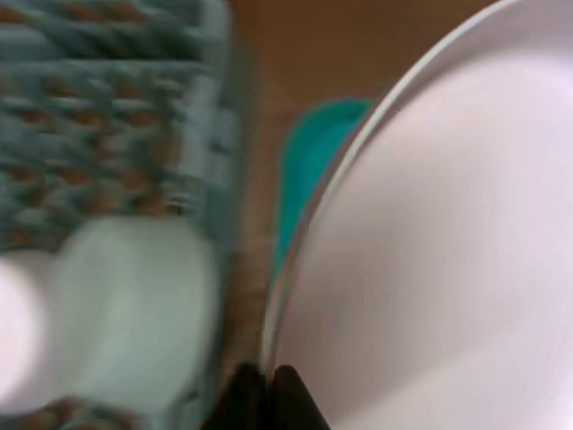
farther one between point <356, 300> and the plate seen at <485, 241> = plate seen at <485, 241>
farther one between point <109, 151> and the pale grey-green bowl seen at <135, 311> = point <109, 151>
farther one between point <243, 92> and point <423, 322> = point <243, 92>
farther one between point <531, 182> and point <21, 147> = point <21, 147>
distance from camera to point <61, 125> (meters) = 0.37
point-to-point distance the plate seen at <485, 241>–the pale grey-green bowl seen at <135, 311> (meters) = 0.15
